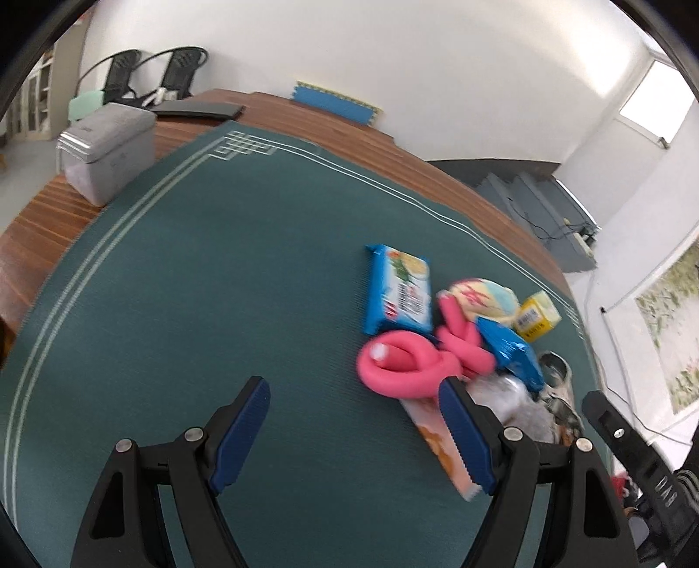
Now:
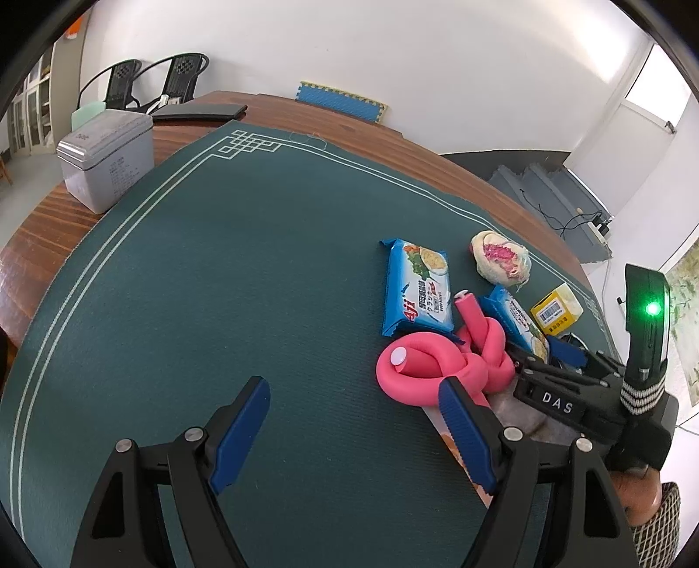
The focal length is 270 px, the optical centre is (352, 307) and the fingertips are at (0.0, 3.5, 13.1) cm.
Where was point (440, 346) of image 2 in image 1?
[418, 344]
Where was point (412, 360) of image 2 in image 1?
[391, 356]
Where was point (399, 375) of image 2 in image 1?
[378, 369]
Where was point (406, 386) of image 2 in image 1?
[386, 379]
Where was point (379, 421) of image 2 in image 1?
[360, 411]
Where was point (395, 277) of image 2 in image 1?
[378, 280]
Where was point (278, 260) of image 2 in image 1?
[269, 260]
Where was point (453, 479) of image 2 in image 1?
[430, 469]
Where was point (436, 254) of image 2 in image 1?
[418, 260]
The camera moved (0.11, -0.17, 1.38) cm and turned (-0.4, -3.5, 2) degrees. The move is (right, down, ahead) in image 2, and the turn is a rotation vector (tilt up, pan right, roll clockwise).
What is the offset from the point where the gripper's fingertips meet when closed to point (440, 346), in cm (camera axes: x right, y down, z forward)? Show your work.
Match in image 1: (418, 344)
Lens distortion: small
Corrected for the turn = (418, 344) rotated by (0.4, 3.5, -2) degrees = (437, 340)
Disparity in y = 340 - 346 = -6 px, too small to triangulate
Estimated depth ≈ 14.1 cm
Right of the camera ≈ 4.8 cm
Down from the camera ≈ 2.1 cm
Offset = (right, down, depth) - fingertips = (4.8, 2.1, 14.1) - (0.0, 3.5, 13.1) = (4.8, -1.4, 1.0) cm
Is that point where the fingertips would close? maybe
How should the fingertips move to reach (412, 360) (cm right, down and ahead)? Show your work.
Match in image 1: (391, 356)
Lens distortion: small
Corrected for the turn = (391, 356) rotated by (0.4, 3.5, -2) degrees = (410, 353)
Disparity in y = 353 - 360 = -7 px, too small to triangulate
Estimated depth ≈ 13.9 cm
Right of the camera = (x - centre x) × depth / focal length = (412 - 352) × 13.9 / 270 = 3.1 cm
Down from the camera = (y - centre y) × depth / focal length = (360 - 307) × 13.9 / 270 = 2.7 cm
Offset = (right, down, depth) - fingertips = (3.1, 2.7, 13.9) - (0.0, 3.5, 13.1) = (3.1, -0.8, 0.8) cm
Is that point where the fingertips would close? maybe
